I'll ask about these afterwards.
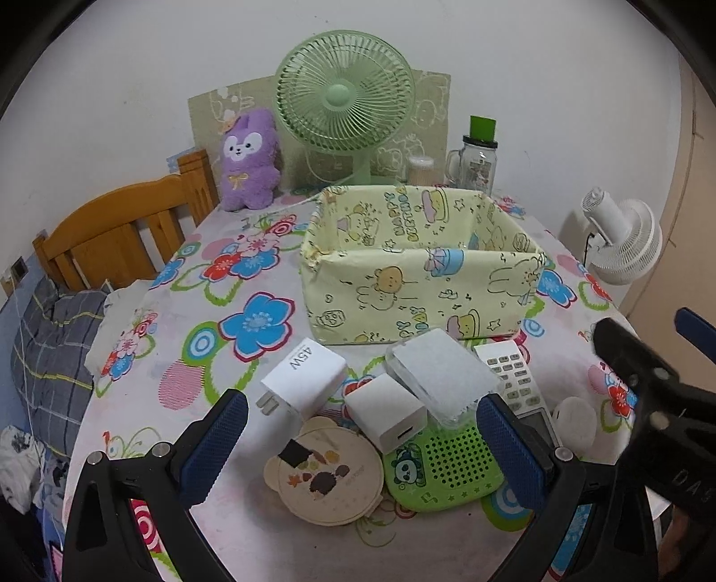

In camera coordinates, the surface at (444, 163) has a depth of 570mm.
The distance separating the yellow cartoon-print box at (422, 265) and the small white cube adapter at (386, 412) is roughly 102mm.
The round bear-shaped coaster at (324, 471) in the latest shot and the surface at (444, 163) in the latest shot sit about 661mm from each other.
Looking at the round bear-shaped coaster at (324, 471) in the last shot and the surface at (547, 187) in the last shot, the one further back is the surface at (547, 187) in the last shot.
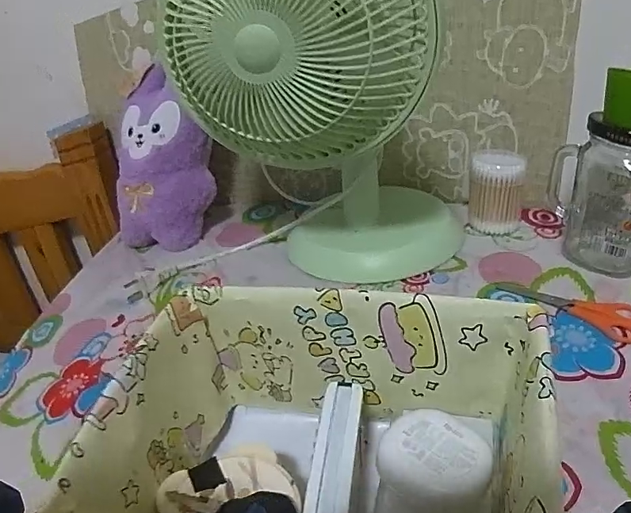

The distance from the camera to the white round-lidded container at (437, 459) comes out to 191mm.
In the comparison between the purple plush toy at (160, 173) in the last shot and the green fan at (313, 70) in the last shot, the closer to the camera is the green fan.
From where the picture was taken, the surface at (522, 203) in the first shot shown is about 637mm away.
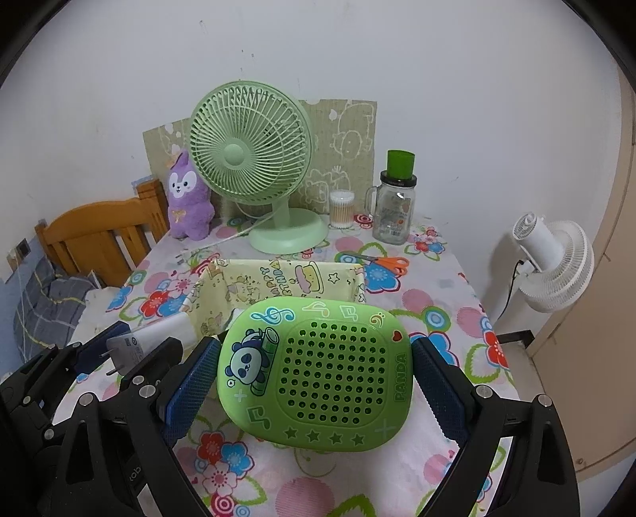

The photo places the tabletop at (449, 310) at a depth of 347mm.
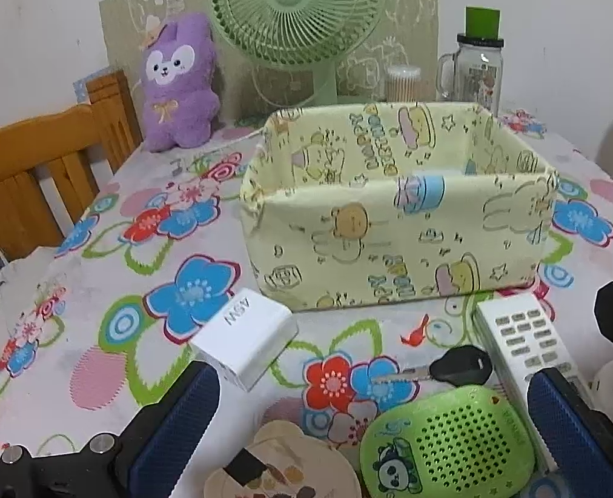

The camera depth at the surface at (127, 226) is 402mm.
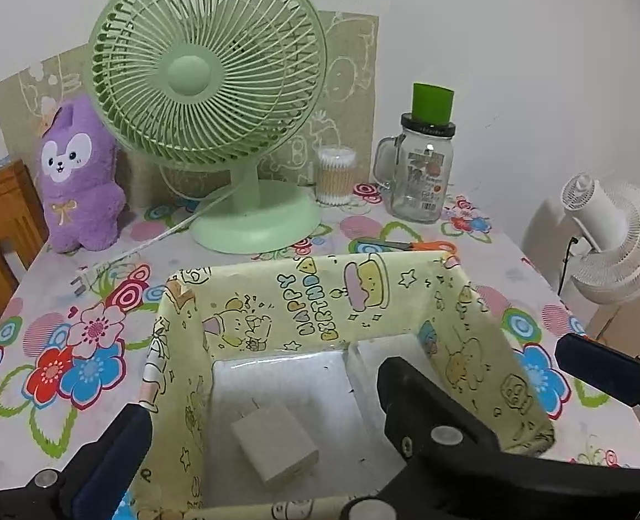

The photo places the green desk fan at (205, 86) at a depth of 238mm.
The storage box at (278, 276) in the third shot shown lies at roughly 306mm from the camera.
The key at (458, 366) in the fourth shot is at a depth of 207mm.
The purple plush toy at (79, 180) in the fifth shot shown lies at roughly 352mm from the camera.
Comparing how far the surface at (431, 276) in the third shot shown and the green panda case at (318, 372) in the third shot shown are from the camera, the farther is the surface at (431, 276) in the third shot shown.
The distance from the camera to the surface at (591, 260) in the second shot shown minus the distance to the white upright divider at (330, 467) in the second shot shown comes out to 178mm.
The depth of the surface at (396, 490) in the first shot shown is 154mm.
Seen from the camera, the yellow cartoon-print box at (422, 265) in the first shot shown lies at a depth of 187mm.
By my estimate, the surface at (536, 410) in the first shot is 175mm from the camera.
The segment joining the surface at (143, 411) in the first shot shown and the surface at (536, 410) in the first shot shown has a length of 353mm.
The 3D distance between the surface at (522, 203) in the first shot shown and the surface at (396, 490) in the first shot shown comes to 780mm.
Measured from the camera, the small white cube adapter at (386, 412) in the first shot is 173mm away.
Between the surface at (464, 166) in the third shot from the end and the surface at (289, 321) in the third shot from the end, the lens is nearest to the surface at (289, 321) in the third shot from the end.
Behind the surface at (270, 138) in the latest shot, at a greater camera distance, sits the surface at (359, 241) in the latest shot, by 114mm.
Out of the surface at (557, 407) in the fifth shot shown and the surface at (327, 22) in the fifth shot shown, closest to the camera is the surface at (557, 407) in the fifth shot shown.
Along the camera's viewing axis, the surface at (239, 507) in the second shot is 99mm out.
